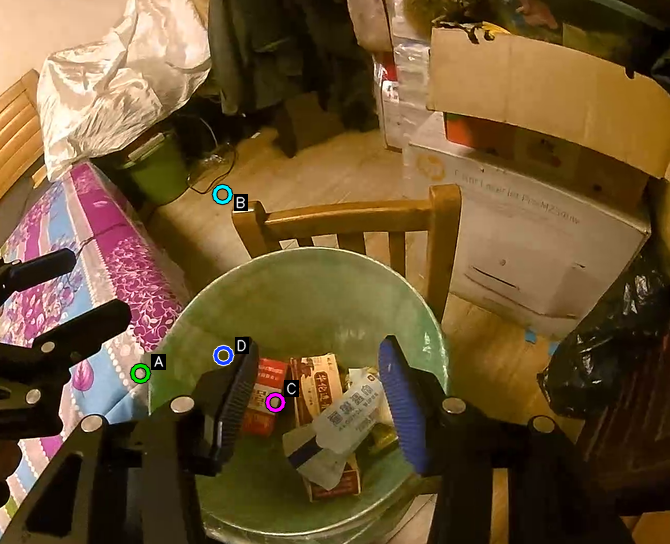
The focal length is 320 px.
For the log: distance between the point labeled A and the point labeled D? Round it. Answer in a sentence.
I get 10 centimetres.
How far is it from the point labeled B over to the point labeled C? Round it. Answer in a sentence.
I get 121 centimetres.
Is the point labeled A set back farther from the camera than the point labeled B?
No
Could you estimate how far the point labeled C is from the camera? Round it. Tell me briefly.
Approximately 32 centimetres.
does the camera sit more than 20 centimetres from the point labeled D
Yes
